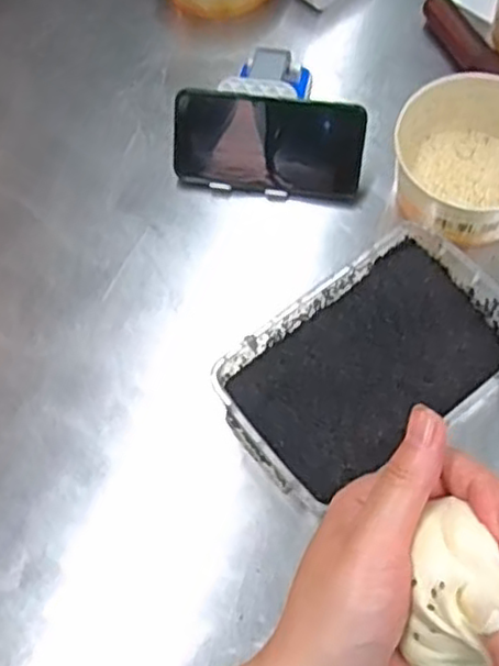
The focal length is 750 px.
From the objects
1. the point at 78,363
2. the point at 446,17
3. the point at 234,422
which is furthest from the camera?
the point at 446,17

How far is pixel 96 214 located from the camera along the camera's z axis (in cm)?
67.3

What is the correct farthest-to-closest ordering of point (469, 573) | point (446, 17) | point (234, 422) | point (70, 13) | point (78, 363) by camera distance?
1. point (70, 13)
2. point (446, 17)
3. point (78, 363)
4. point (234, 422)
5. point (469, 573)

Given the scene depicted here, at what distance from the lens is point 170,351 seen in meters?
0.625

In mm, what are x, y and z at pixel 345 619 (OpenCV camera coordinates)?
(34, 101, 261)

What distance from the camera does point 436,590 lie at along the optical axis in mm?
258

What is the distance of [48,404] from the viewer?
600 millimetres

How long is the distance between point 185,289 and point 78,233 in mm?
112

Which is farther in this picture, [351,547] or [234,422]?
[234,422]

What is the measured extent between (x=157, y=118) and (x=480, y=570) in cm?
57.4

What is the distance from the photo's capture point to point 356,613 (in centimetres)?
26.1

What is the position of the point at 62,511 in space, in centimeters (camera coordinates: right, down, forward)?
(-14.3, 13.7, 56.6)

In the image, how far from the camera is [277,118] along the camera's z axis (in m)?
0.641

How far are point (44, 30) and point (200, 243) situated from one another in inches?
12.22

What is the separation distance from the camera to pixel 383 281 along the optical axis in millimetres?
580

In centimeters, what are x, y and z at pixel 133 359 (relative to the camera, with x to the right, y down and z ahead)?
(-9.6, 2.2, 61.7)

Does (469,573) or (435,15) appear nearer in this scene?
(469,573)

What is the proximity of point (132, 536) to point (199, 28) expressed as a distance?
0.550 m

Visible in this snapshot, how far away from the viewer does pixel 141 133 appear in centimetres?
71.6

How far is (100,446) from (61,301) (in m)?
0.138

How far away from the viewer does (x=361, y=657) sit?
0.260m

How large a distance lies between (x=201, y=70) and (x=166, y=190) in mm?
159

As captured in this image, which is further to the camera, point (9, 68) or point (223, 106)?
point (9, 68)
